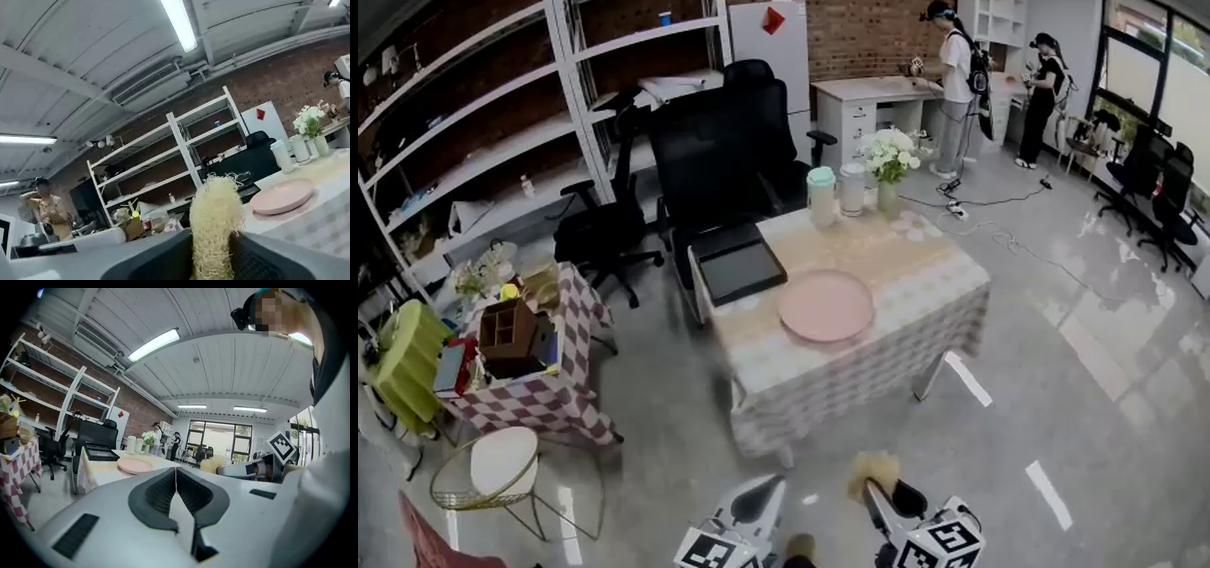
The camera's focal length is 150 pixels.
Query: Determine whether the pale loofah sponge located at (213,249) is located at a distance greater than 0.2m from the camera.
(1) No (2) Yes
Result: 1
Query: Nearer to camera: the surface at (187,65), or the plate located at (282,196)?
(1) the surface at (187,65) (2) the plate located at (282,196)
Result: 2
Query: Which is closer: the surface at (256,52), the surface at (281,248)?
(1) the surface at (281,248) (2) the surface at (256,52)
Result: 1
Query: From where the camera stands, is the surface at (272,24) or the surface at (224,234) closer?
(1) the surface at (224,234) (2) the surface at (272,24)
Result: 1
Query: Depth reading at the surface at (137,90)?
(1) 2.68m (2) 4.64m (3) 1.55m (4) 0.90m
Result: 1
